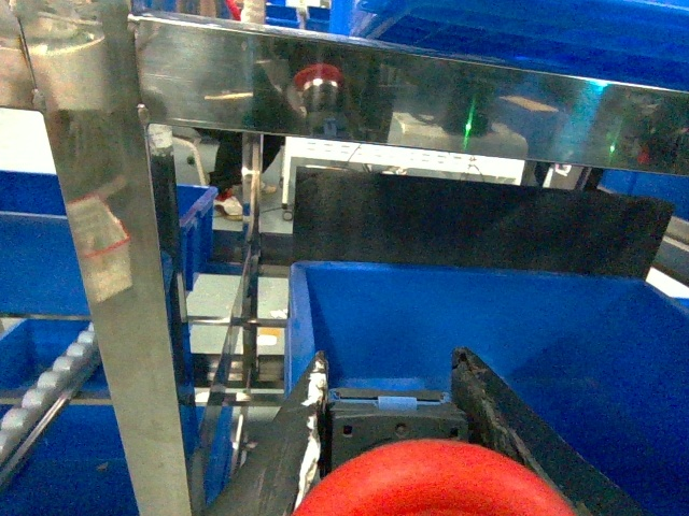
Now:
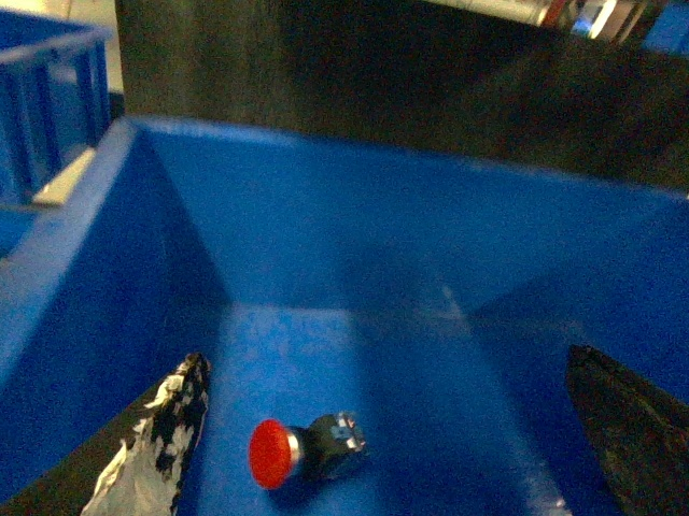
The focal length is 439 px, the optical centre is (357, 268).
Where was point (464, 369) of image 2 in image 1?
hidden
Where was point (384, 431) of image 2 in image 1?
hidden
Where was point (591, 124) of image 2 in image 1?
[567, 241]
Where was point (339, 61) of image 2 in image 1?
[412, 222]
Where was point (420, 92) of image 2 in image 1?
[459, 234]
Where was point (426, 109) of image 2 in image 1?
[464, 242]
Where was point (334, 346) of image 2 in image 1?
hidden
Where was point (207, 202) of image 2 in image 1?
[334, 308]
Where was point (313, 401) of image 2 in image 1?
hidden
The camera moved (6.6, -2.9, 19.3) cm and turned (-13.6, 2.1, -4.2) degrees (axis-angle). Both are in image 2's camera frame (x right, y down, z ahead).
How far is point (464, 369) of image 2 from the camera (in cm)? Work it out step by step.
In image 1: hidden, so can't triangulate
Depth ≈ 39.9 cm
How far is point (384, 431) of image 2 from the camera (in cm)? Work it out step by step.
In image 1: hidden, so can't triangulate
Depth ≈ 33.6 cm
